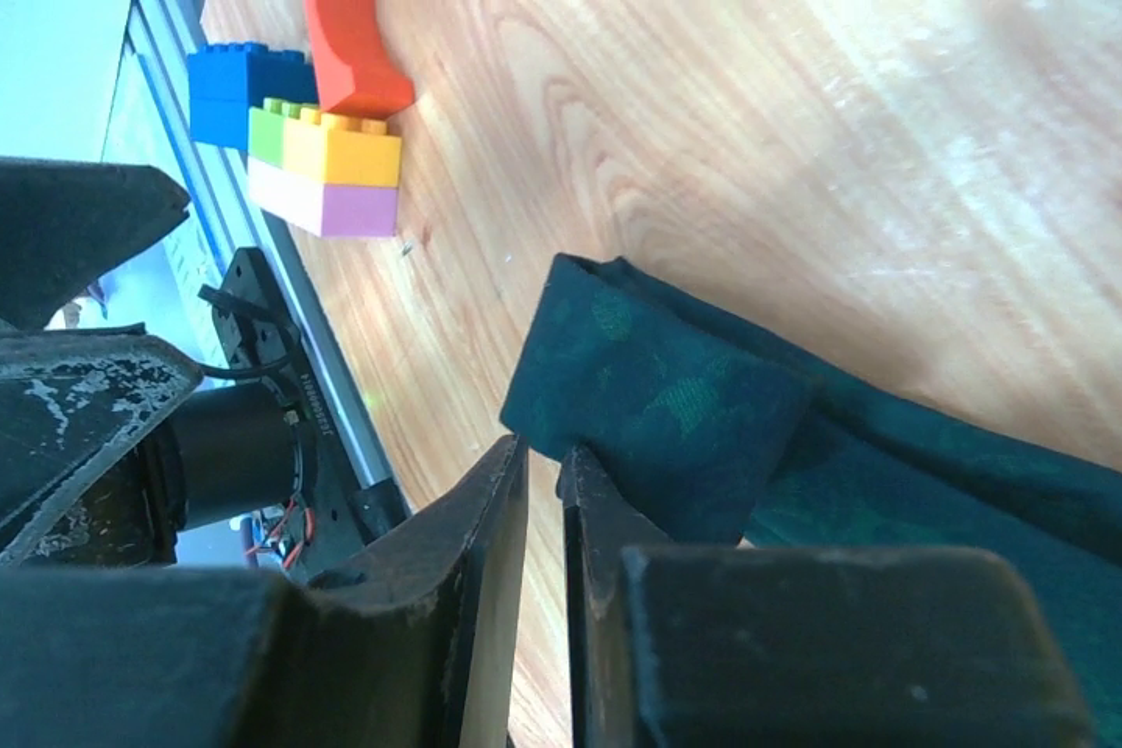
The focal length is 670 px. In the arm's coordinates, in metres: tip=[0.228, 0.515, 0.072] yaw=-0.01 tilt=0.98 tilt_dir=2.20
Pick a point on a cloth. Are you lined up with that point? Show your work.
Cloth: pixel (748, 443)
Going straight down, the gripper lands at: (676, 412)
Offset right in the picture ≈ 0.040 m
Offset up in the picture ≈ 0.005 m (measured parallel to the ground, though from here the point appears below the landing spot)
Picture right, in the arm's axes = (cos(yaw), sin(yaw)) = (cos(-0.01), sin(-0.01)) = (1.000, -0.010)
Picture up, in the arm's axes = (-sin(yaw), cos(yaw)) = (0.010, 1.000)
Move = offset right × picture right + offset up × picture up = 0.040 × (1.000, -0.010) + 0.005 × (0.010, 1.000) = (0.040, 0.005) m
Target = tip + move = (0.228, 0.515) + (0.040, 0.005) = (0.268, 0.520) m
Length of the move = √(0.040² + 0.005²) = 0.040 m
Lined up (within 0.02 m)? 0.040 ≥ 0.02, so no
